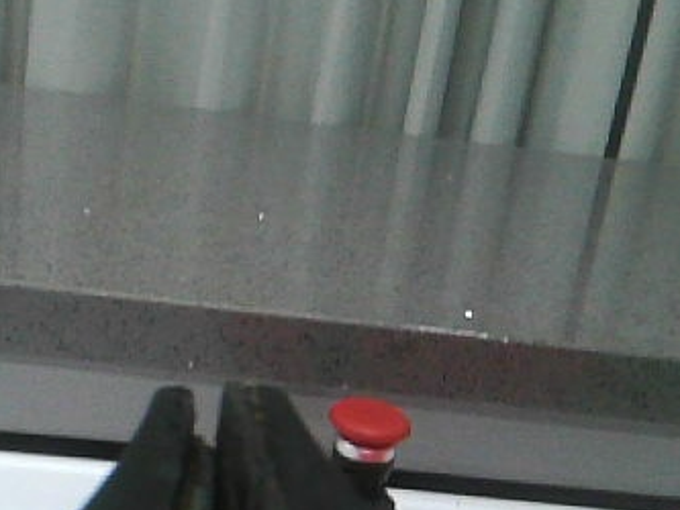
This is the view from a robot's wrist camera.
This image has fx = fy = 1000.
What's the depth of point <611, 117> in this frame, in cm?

122.6 centimeters.

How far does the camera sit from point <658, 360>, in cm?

56.3 centimeters.

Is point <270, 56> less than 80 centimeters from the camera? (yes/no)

No.

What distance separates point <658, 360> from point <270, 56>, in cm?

71.2 centimeters.

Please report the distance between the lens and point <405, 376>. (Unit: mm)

549 millimeters.

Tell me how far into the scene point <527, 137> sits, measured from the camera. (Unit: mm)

1244 millimeters.

